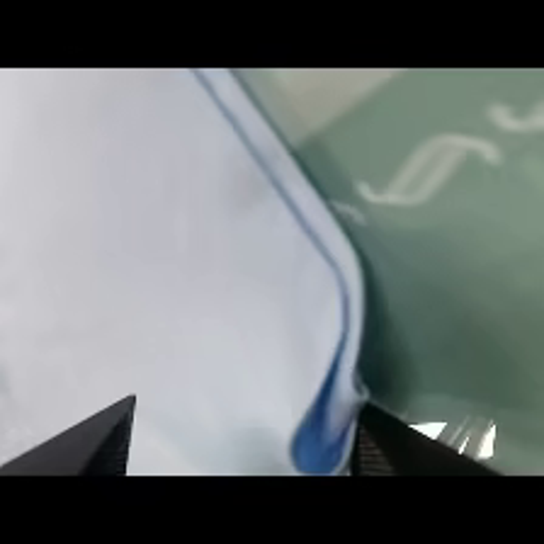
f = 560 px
**Question:** What's the camera's distance to point x=115, y=88 (inches)?
**Answer:** 7.2

**Question:** Give me the depth of point x=448, y=168. In inches, please.
**Answer:** 5.0

**Question:** Which is closer to where the photo was taken from, point x=185, y=117 or point x=15, y=231?
**Answer:** point x=185, y=117

**Question:** Kindly provide the distance between point x=115, y=88 and point x=448, y=168. In inches, please.
**Answer:** 4.4

**Question:** What's the camera depth reading for point x=98, y=275 (inches)?
**Answer:** 9.9

**Question:** how far away is point x=171, y=319 from point x=98, y=275
In inches, please.
**Answer:** 1.8

